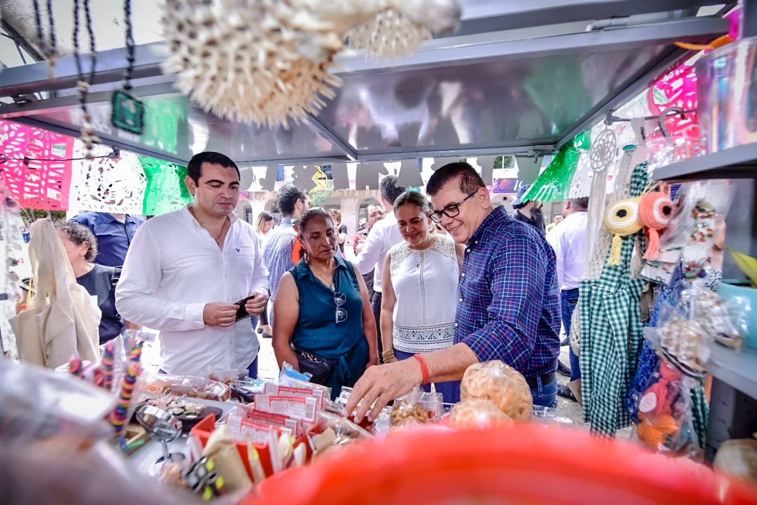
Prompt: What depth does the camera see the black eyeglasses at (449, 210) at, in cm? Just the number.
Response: 113.9

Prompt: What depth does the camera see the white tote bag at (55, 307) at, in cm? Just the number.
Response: 114.7

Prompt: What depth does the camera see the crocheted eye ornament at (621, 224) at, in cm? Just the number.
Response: 102.1

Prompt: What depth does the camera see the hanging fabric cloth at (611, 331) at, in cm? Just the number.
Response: 105.0

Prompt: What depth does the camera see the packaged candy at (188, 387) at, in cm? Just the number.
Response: 97.1

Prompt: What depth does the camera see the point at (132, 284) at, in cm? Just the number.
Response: 120.0

